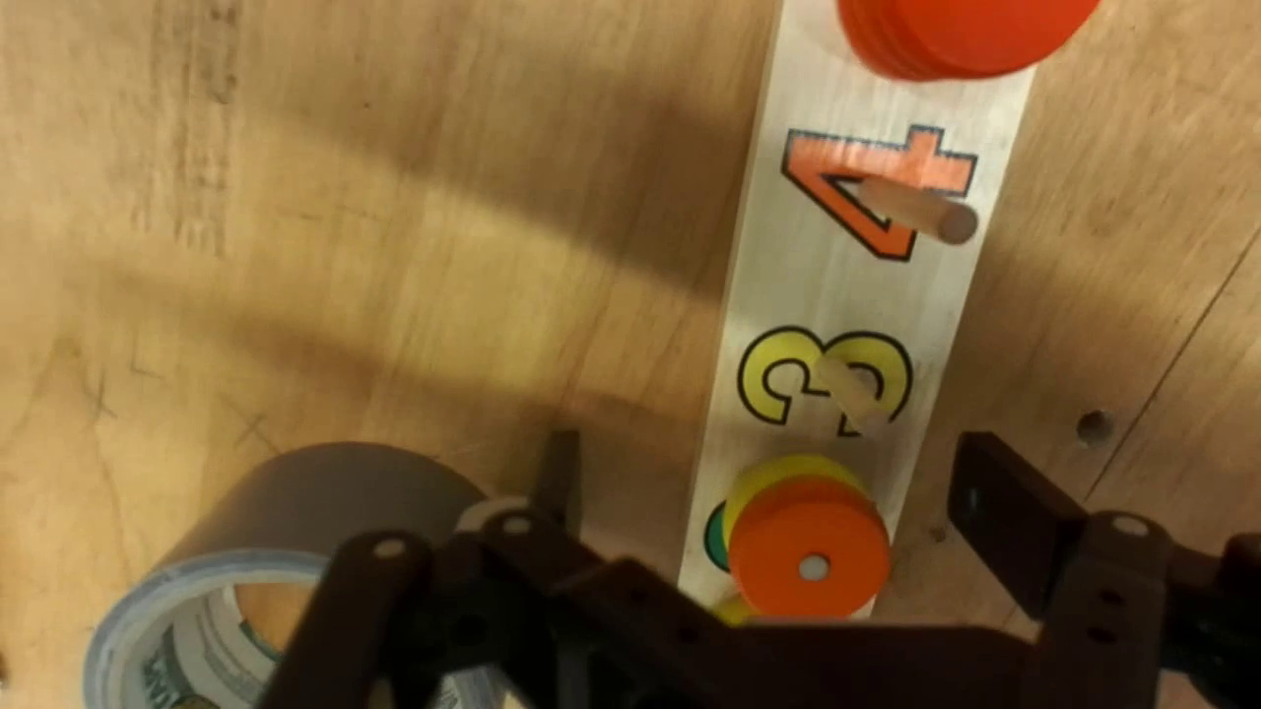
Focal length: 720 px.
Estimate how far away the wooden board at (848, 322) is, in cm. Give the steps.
Physical size ~ 5.5 cm
Edge pixels: (727, 291), (949, 349)
Size in pixels = sqrt((949 - 727)**2 + (349 - 291)**2) = 229 px
Depth = focal length * physical size / size in pixels = 720 * 5.5 / 229 = 17.3 cm
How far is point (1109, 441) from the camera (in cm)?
19.0
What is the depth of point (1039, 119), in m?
0.162
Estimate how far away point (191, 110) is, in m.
0.161
